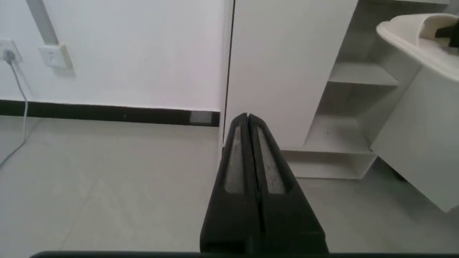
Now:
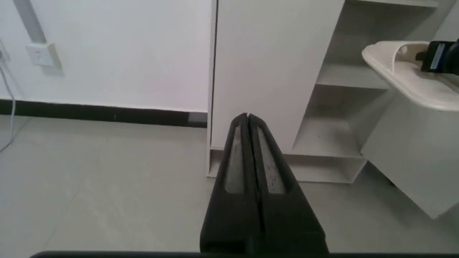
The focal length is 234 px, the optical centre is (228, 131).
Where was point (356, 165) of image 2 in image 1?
[366, 161]
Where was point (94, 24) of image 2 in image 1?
[105, 24]
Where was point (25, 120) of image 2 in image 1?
[37, 120]
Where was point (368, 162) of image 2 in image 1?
[378, 158]
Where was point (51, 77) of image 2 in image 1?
[62, 78]
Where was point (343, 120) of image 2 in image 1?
[352, 117]
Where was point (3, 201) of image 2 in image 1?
[20, 200]
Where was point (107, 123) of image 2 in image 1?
[117, 123]
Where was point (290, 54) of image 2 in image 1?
[303, 51]
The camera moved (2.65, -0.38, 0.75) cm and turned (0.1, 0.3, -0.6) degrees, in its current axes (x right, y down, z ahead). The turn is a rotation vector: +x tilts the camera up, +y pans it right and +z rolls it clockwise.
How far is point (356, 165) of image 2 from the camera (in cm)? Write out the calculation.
Match in image 1: (366, 161)
Lens distortion: small
Corrected for the turn = (366, 161) rotated by (-0.1, -0.3, 0.6) degrees = (364, 163)
Parallax in x = 364 - 356 = 8 px, too small to triangulate
Depth by eye ≈ 66.6 cm
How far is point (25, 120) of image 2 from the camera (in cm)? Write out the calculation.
Match in image 1: (37, 120)
Lens distortion: small
Corrected for the turn = (37, 120) rotated by (-0.1, -0.3, 0.6) degrees = (35, 118)
Parallax in x = 35 - 25 = 10 px
Pixels from centre = 35 - 228 = -193 px
Depth = (focal length · move right - pixels from centre · move ahead) / parallax = (234 · 2.65 - (-193) · 0.75) / 10 = (620.1 - (-144.75)) / 10 = 764.85 / 10 = 76.5 cm
